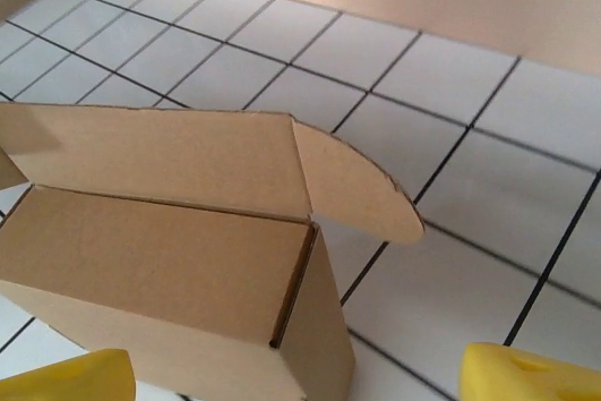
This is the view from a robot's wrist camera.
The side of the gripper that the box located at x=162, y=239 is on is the left.
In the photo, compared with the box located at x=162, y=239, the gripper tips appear lower.
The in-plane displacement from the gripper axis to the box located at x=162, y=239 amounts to 5.1 cm to the left and 2.0 cm down.
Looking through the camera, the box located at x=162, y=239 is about 18.0 cm away.
